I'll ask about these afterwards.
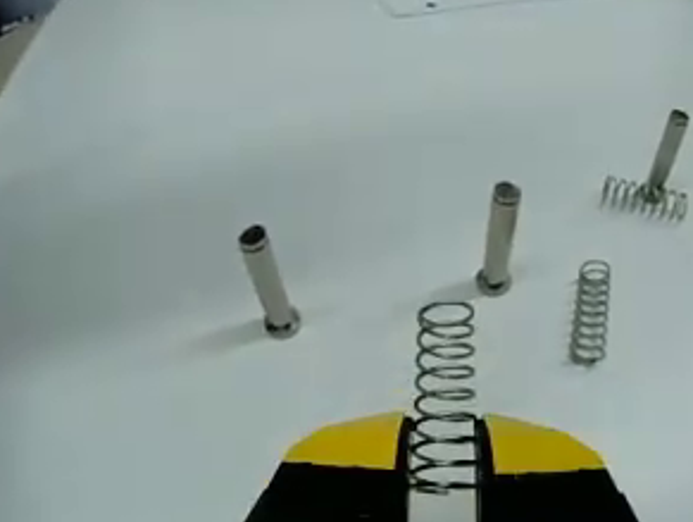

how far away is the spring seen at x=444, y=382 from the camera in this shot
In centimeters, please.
20.2
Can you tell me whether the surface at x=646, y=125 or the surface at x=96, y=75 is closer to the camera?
surface at x=646, y=125
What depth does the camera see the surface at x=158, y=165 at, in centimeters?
32.5
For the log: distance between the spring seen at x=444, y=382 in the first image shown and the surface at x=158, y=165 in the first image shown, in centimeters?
23.7
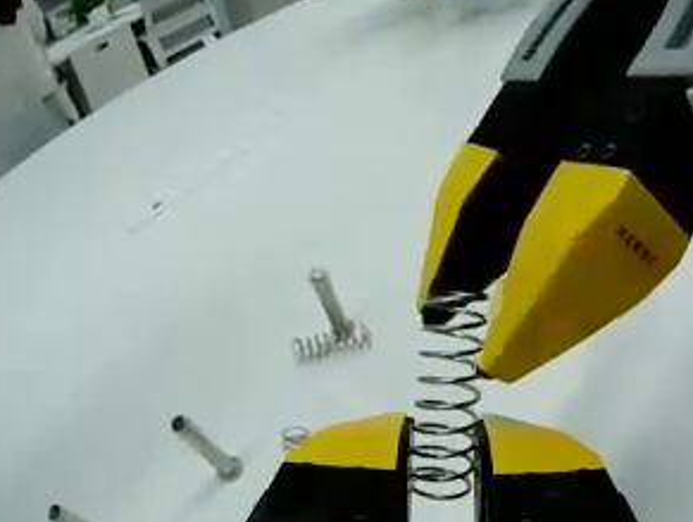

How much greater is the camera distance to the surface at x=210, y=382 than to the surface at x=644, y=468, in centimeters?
13.7
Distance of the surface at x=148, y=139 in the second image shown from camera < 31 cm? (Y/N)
N
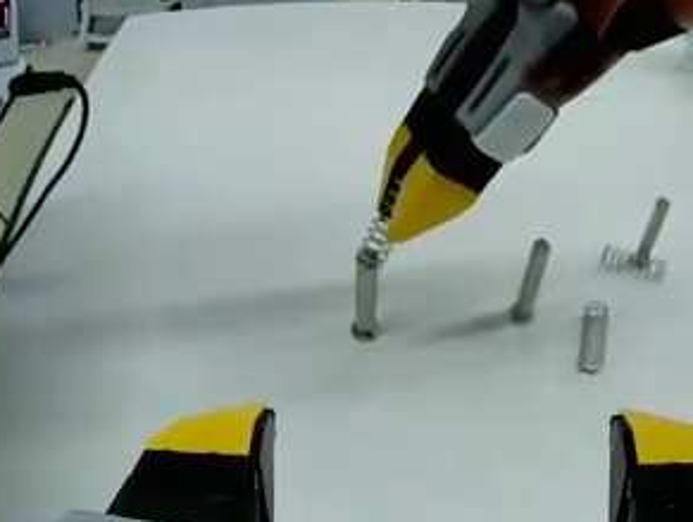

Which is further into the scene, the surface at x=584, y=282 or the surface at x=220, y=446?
surface at x=584, y=282
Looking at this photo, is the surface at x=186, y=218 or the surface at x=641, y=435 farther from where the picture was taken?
surface at x=186, y=218
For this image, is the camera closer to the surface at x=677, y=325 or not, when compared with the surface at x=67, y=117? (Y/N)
Y
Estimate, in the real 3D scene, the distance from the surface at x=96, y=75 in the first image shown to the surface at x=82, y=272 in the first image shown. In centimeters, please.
28.2
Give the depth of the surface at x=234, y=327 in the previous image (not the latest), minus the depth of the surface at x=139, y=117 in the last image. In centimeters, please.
-14.9
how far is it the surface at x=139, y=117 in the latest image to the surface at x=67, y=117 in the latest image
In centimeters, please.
10.6
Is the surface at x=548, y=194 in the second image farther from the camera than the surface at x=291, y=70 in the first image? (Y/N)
N
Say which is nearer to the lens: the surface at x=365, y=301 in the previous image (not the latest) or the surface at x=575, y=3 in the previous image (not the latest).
surface at x=575, y=3 in the previous image (not the latest)
